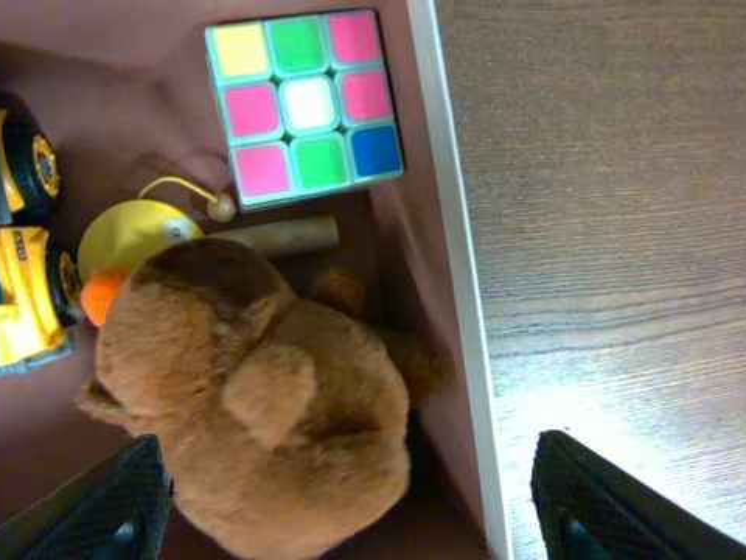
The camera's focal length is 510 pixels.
The separation between the fingertips and the brown plush bear measures 50 mm.
From the look of it, the small yellow disc is 197 mm from the camera.
In the end effector frame, the vertical misalignment between the approach axis and the colourful puzzle cube is 51 mm up.
